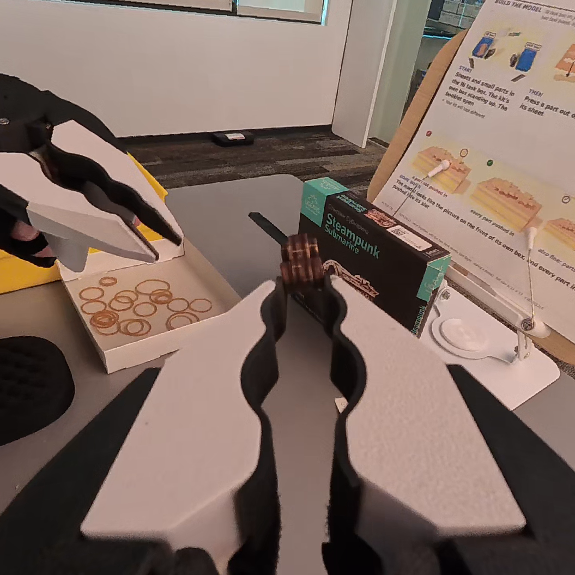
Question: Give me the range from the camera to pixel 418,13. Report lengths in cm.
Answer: Close to 327.3 cm.

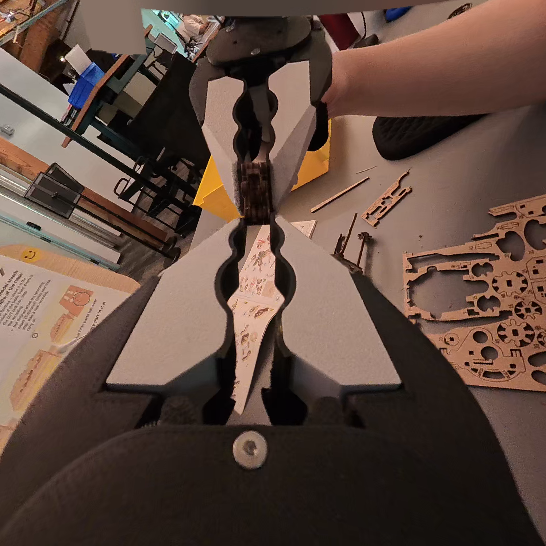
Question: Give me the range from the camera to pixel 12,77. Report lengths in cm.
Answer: Close to 417.4 cm.

